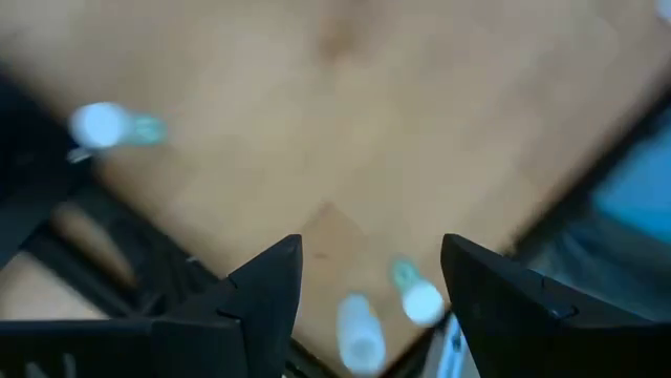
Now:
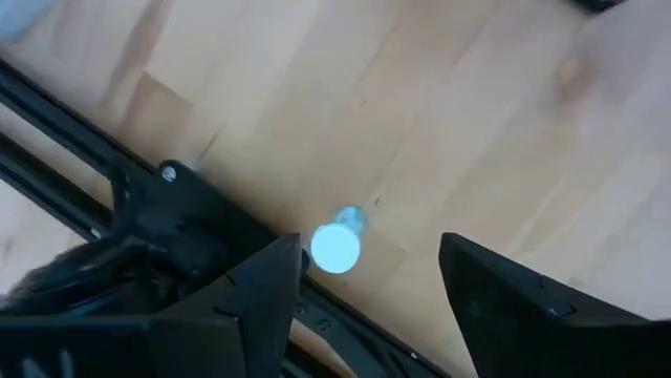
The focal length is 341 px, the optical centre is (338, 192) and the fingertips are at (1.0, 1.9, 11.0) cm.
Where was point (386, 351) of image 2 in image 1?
[164, 250]
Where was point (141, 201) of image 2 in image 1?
out of view
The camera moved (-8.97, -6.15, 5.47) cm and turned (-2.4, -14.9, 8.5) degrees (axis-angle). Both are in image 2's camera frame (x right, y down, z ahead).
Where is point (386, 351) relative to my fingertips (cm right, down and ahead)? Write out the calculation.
Match in image 1: (164, 250)
Lens distortion: small
Without the rotation = (164, 250) rotated by (2.4, 14.9, -8.5) degrees = (273, 248)
Disparity in x = 273 - 386 = -113 px
Pixels from centre = 273 - 338 = -65 px
Depth = (focal length * move right - pixels from centre * move ahead) / disparity = (341 * (-8.97) - (-65) * 5.47) / (-113) = (-3058.77 - (-355.55)) / (-113) = -2703.22 / (-113) = 23.9 cm
Right of the camera = (x - centre x) * depth / focal length = (386 - 338) * 23.9 / 341 = 3.4 cm
Down from the camera = (y - centre y) * depth / focal length = (351 - 192) * 23.9 / 341 = 11.1 cm
From the fingertips = (right, down, depth) - fingertips = (3.4, 11.1, 23.9) - (1.0, 1.9, 11.0) = (2.4, 9.2, 12.9) cm
Between the fingers? no
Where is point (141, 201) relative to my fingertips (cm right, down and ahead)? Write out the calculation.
Match in image 1: out of view, so can't triangulate
Estimated depth ~ 24.0 cm
Right of the camera ~ -14.1 cm
Down from the camera ~ 0.6 cm
From the fingertips = (right, down, depth) - fingertips = (-14.1, 0.6, 24.0) - (1.0, 1.9, 11.0) = (-15.1, -1.3, 13.0) cm
Between the fingers? no
